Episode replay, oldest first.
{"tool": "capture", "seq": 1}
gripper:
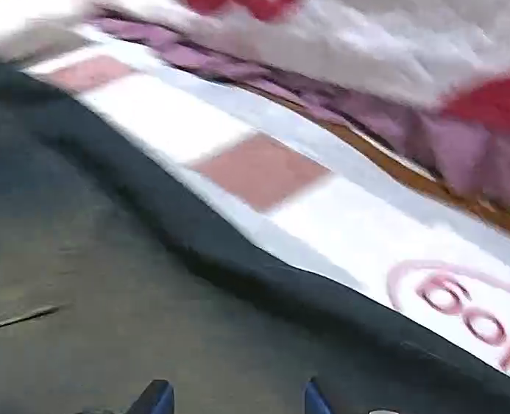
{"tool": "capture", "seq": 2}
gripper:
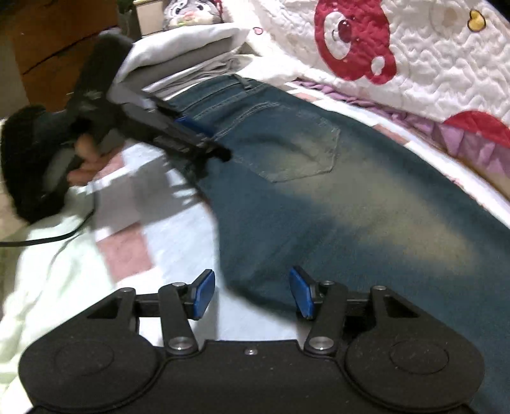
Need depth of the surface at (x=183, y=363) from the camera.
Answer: About 50 millimetres
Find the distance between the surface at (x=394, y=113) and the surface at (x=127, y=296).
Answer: About 428 millimetres
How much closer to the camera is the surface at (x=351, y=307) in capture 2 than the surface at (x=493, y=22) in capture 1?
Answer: 191 millimetres
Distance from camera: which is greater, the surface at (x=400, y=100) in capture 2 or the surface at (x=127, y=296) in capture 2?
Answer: The surface at (x=400, y=100) in capture 2
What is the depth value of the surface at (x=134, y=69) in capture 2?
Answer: About 340 millimetres
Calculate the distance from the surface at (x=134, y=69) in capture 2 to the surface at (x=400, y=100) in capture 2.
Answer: About 466 millimetres
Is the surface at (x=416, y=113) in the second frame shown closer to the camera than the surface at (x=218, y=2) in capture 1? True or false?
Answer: True
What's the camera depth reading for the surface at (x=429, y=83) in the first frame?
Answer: About 326 millimetres
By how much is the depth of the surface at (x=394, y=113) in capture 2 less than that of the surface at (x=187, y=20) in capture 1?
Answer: 135 millimetres
